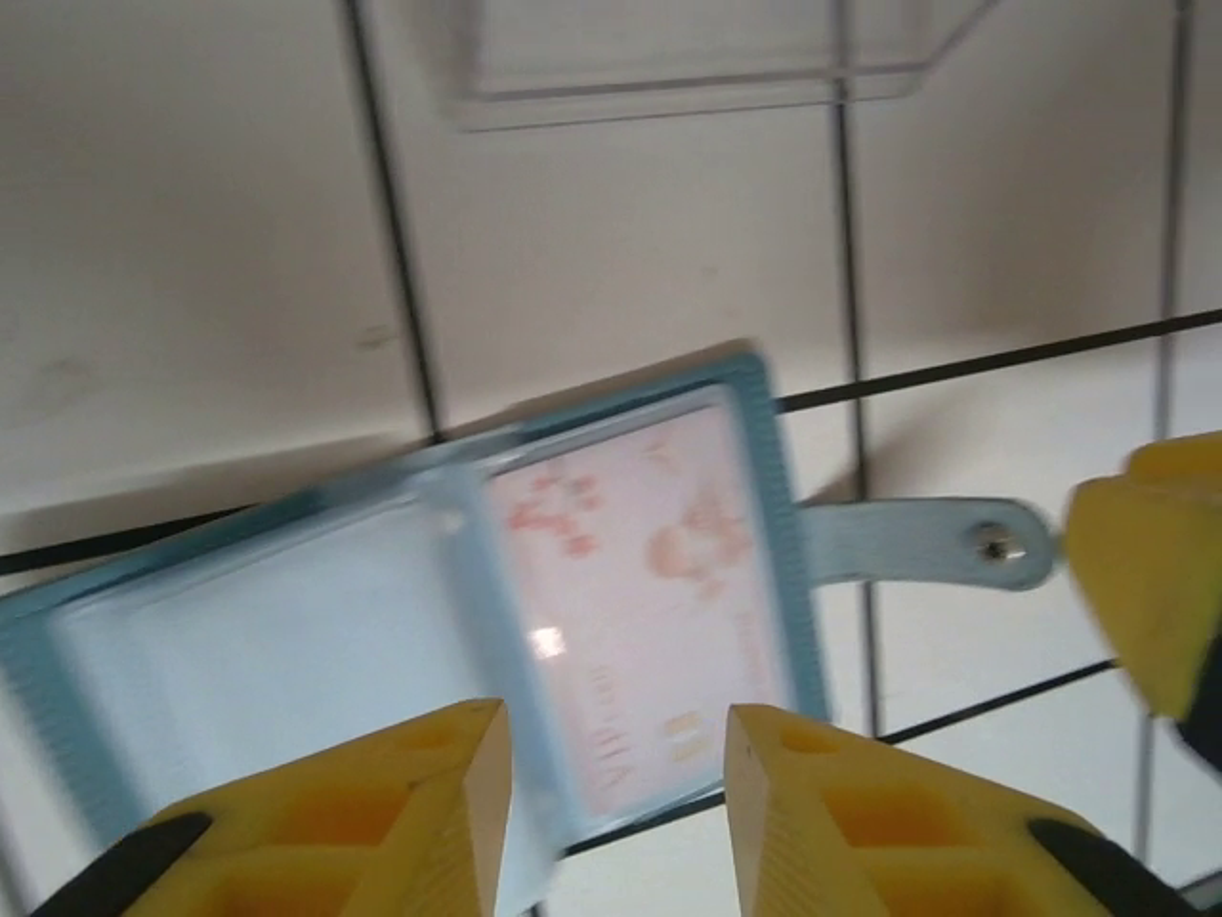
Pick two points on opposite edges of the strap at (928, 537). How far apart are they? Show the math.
Actual size ≈ 2.0 cm
Endpoints: (928, 499), (928, 581)
Size in the image = 581 - 499 = 82 px
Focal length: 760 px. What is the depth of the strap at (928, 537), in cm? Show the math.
Distance = focal length * actual size / size in the image = 760 * 2.0 / 82 = 18.5 cm
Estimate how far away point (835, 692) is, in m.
0.201
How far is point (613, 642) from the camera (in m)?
0.171
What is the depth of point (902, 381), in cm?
18.6
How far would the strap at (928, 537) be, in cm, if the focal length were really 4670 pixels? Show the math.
Distance = focal length * actual size / size in the image = 4670 * 2.0 / 82 = 113.9 cm
